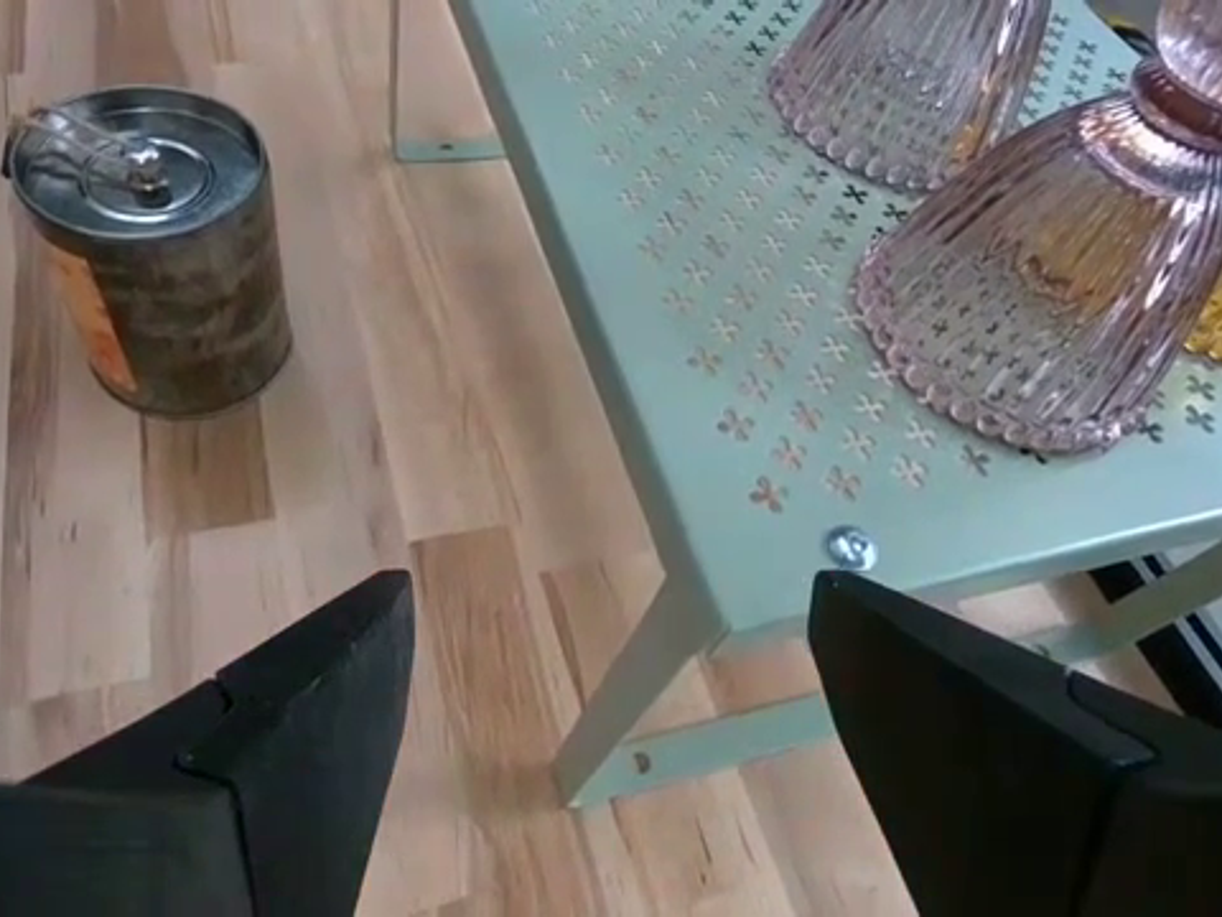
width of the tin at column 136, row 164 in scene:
7.4 centimetres.
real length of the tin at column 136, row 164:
11.2 centimetres.
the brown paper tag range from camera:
26.4 centimetres.
